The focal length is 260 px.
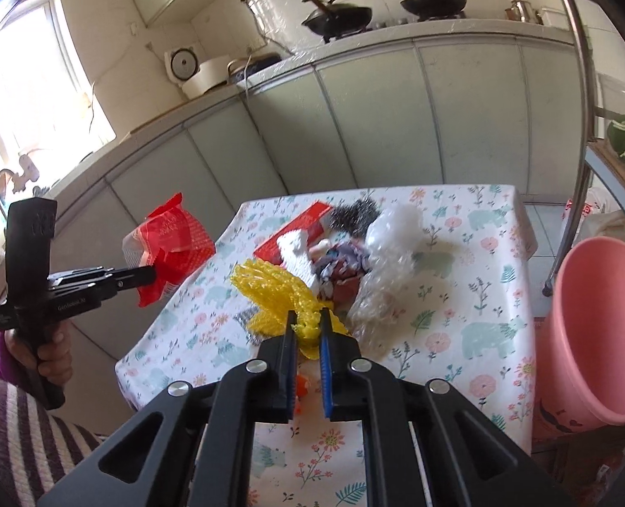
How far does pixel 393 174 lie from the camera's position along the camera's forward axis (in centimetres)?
103.1

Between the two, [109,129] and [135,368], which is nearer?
[135,368]

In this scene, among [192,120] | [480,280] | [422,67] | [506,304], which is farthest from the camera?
[192,120]

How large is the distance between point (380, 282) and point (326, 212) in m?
0.182

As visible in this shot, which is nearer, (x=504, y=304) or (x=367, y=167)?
(x=504, y=304)

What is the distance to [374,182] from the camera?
3.587 feet

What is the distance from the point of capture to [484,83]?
583 mm

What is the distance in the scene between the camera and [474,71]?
571mm

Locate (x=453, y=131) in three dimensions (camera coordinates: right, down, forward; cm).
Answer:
(54.0, -46.2, 77.9)

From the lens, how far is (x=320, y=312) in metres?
0.115

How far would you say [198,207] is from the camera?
841 mm

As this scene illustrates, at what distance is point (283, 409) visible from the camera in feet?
0.216

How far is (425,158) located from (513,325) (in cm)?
91.3

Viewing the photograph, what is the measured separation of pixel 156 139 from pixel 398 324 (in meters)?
0.857

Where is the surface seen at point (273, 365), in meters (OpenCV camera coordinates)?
(-0.014, 0.040, 0.084)

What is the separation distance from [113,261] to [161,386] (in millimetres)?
502

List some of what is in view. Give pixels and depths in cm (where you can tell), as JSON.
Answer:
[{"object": "cabinets", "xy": [347, 115], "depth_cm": 90.6}, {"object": "bench", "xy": [471, 292], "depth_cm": 22.1}, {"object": "window", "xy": [37, 82]}]

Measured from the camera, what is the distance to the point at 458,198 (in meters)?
0.317
